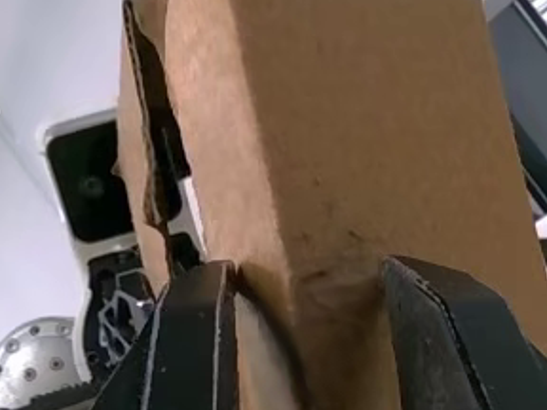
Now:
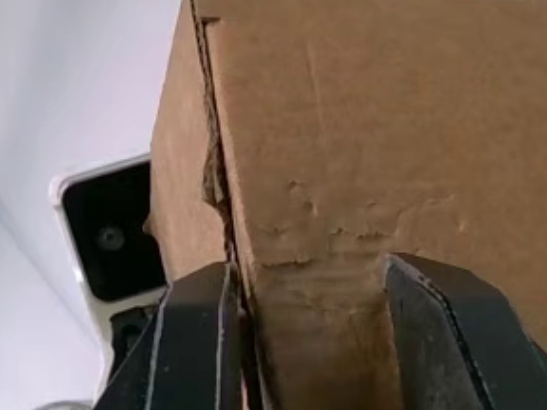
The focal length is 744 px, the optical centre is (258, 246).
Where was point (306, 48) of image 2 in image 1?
moved
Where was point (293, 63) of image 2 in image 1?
moved
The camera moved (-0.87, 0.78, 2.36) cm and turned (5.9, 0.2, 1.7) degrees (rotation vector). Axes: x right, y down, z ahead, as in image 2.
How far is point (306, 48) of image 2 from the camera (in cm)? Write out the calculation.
Match in image 1: it moved, so can't triangulate
Depth by eye ≈ 10.9 cm
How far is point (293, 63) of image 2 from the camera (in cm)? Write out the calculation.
Match in image 1: it moved, so can't triangulate
Depth by eye ≈ 10.8 cm
